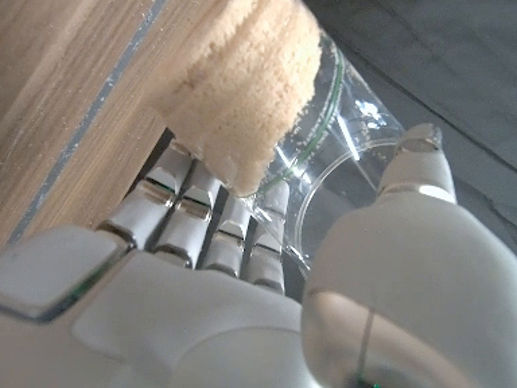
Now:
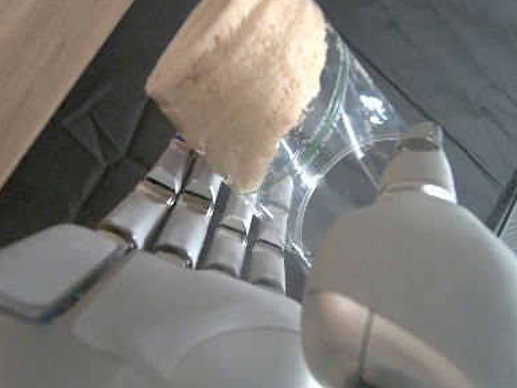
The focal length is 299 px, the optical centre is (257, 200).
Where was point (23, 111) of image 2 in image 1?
[120, 174]
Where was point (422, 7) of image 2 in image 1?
[464, 39]
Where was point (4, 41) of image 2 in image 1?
[118, 131]
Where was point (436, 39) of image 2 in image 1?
[482, 68]
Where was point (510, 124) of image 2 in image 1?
out of view
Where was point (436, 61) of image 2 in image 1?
[483, 89]
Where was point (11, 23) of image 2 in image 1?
[124, 118]
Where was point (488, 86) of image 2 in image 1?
out of view
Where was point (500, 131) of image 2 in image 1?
out of view
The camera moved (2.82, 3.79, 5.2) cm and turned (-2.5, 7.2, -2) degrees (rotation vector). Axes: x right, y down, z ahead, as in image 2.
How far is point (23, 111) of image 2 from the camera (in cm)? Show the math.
Match in image 1: (120, 174)
Lens distortion: small, but non-square pixels can throw off triangulation
Depth by eye ≈ 36.8 cm
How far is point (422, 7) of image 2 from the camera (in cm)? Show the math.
Match in image 1: (464, 39)
Lens distortion: small, but non-square pixels can throw off triangulation
Depth by eye ≈ 60.8 cm
